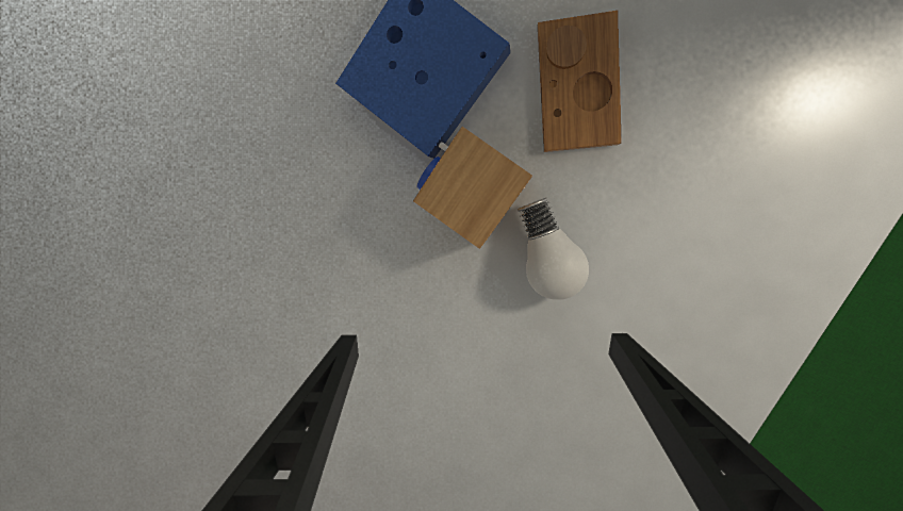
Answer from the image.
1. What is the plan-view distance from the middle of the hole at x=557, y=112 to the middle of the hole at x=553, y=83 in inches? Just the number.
0.9
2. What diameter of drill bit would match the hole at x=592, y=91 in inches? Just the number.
1.1
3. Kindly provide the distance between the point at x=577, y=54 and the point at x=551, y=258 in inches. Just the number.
6.0
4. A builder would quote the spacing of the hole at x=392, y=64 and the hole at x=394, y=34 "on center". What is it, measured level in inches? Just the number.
0.9
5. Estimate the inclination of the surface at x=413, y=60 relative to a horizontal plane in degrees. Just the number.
0
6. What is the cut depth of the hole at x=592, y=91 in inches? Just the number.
0.3
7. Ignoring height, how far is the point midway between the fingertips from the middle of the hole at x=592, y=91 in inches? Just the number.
5.1
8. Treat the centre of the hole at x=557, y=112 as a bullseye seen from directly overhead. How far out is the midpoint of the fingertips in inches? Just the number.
4.2
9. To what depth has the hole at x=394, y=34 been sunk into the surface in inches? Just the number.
0.5
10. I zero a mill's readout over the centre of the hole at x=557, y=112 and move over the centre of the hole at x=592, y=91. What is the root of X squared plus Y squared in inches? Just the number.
1.2
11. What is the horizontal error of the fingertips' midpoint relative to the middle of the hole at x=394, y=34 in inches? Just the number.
7.3
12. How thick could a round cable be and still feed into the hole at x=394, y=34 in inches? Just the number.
0.5
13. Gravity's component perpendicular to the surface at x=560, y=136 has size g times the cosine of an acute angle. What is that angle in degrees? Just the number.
0
